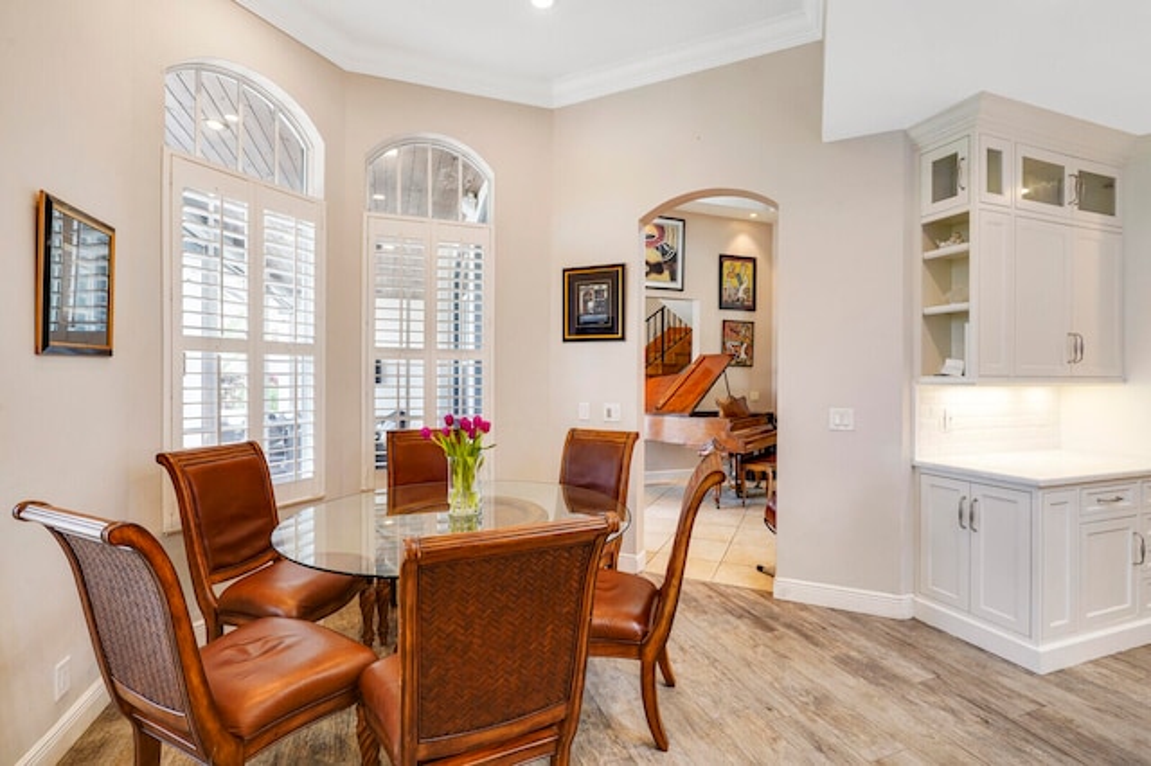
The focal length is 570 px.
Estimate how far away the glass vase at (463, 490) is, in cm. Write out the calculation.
Edge pixels: (465, 456), (465, 516)
Real size ~ 26.1 cm
Size in pixels = 516 - 456 = 60 px
Distance = focal length * real size / size in pixels = 570 * 26.1 / 60 = 247.9 cm
